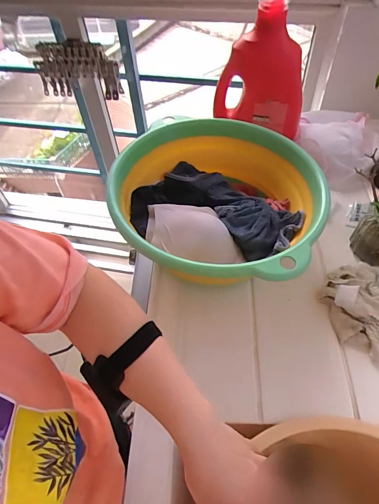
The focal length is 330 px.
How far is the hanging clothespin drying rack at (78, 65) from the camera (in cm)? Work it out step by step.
Edges: (32, 63), (119, 70)
True span ≈ 28.8 cm
Span in the image = √((119 - 32)² + (70 - 63)²) = 87 px
Depth = focal length × true span / span in the image = 330 × 28.8 / 87 = 109.2 cm
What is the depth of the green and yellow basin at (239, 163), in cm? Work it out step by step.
Edges: (106, 200), (331, 201)
True span ≈ 39.4 cm
Span in the image = √((331 - 106)² + (201 - 200)²) = 225 px
Depth = focal length × true span / span in the image = 330 × 39.4 / 225 = 57.8 cm
